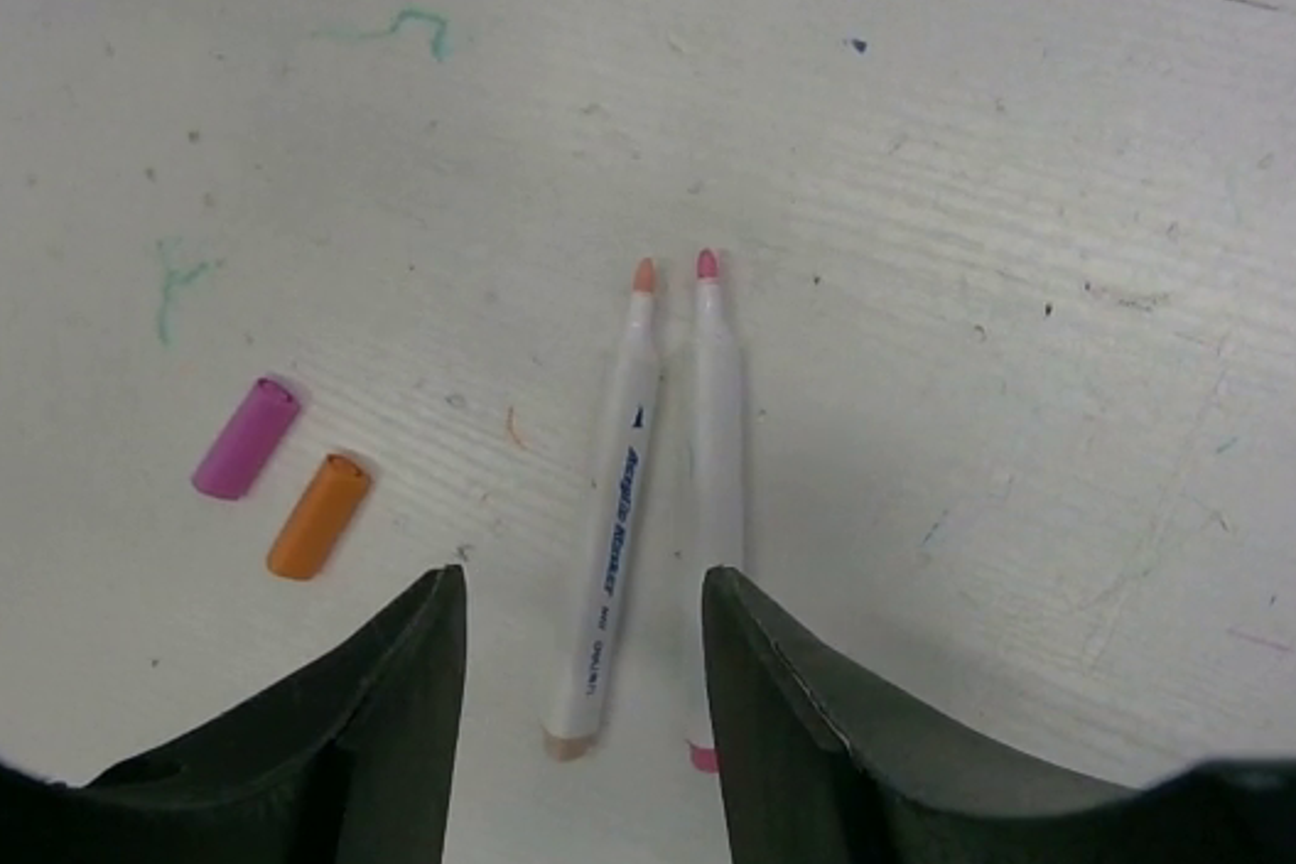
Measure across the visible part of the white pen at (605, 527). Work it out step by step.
True size ~ 11.3 cm
Opposite edges: (565, 760), (652, 265)
Size in the image = sqrt((652 - 565)**2 + (760 - 265)**2) = 503 px
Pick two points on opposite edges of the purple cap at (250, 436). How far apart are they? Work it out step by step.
True size ~ 3.1 cm
Opposite edges: (213, 494), (283, 387)
Size in the image = sqrt((283 - 213)**2 + (494 - 387)**2) = 128 px
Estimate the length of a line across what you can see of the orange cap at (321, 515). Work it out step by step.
True size ~ 3.2 cm
Opposite edges: (284, 576), (355, 461)
Size in the image = sqrt((355 - 284)**2 + (576 - 461)**2) = 135 px
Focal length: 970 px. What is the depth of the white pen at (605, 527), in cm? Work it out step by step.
Distance from the camera = focal length * true size / size in the image = 970 * 11.3 / 503 = 21.8 cm
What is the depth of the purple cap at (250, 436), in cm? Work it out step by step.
Distance from the camera = focal length * true size / size in the image = 970 * 3.1 / 128 = 23.5 cm
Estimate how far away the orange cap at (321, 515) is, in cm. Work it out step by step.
Distance from the camera = focal length * true size / size in the image = 970 * 3.2 / 135 = 23.0 cm
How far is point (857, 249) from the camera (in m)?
0.201
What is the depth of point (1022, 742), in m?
0.199
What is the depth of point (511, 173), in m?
0.218
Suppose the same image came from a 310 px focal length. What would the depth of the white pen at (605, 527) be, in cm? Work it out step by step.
Distance from the camera = focal length * true size / size in the image = 310 * 11.3 / 503 = 7.0 cm
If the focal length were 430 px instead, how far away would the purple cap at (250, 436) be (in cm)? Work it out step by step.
Distance from the camera = focal length * true size / size in the image = 430 * 3.1 / 128 = 10.4 cm
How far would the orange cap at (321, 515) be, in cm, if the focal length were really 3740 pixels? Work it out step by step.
Distance from the camera = focal length * true size / size in the image = 3740 * 3.2 / 135 = 88.7 cm
